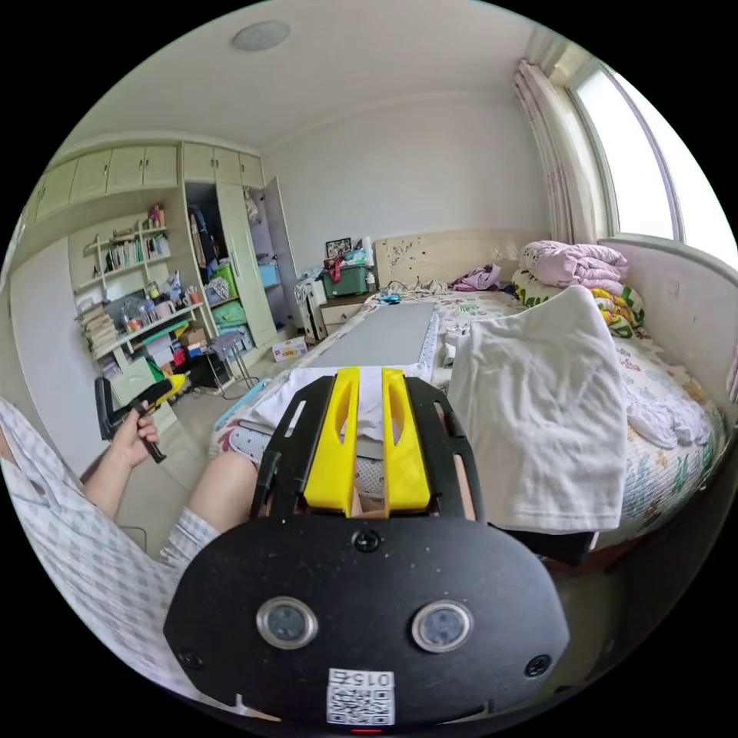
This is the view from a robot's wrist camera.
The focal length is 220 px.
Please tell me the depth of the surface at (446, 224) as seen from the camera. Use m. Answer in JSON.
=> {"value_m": 1.93}
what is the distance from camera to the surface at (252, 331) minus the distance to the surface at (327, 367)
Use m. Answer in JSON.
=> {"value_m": 1.53}
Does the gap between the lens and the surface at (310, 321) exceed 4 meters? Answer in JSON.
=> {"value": false}
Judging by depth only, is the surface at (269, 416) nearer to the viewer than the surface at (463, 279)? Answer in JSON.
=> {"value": true}
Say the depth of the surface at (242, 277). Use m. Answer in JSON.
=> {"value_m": 2.18}
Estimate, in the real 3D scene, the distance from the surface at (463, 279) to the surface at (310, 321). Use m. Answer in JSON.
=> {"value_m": 1.75}
